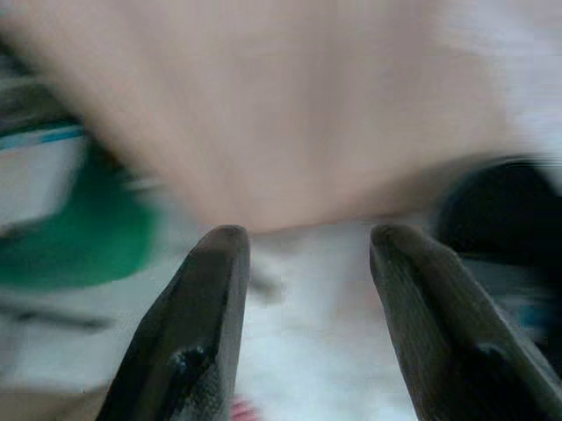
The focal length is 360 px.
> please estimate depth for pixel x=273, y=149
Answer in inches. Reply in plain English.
Pixel x=273, y=149 sits about 17.8 inches away.
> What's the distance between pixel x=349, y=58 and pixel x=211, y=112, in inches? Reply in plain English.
Around 5.9 inches.
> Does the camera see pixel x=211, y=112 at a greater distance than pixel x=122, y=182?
no
